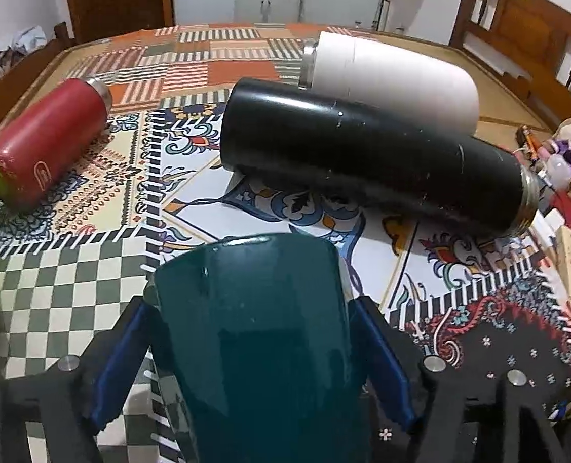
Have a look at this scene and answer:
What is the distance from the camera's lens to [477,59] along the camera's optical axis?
1.195m

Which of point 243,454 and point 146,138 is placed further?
point 146,138

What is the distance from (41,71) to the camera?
72.8 cm

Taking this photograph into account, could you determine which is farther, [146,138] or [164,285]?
[146,138]

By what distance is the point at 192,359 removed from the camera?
0.270 feet

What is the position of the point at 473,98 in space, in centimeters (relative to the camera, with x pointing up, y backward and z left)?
(9.6, -18.6, -14.3)

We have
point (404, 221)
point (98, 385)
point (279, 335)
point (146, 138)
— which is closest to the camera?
point (98, 385)

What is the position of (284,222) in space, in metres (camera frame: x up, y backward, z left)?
(0.005, -0.188, 0.000)

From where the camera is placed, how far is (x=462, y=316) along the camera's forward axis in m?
0.157

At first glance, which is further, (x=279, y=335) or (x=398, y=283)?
(x=398, y=283)

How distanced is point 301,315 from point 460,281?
5.43 inches

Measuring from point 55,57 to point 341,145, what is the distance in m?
1.272

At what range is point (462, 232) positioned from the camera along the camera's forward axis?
195 mm

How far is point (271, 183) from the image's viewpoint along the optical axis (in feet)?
0.681

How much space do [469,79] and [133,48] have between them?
41.83 inches

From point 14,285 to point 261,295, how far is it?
6.61 inches

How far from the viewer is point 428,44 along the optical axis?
4.065ft

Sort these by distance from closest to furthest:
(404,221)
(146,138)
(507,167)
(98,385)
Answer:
(98,385) → (507,167) → (404,221) → (146,138)

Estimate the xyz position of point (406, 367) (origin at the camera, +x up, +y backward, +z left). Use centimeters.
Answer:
(-3.6, -7.3, -3.3)

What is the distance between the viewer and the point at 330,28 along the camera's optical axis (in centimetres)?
111.0

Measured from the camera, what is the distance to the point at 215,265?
87mm

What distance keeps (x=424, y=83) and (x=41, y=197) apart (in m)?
0.283

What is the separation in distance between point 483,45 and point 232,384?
1.754 metres
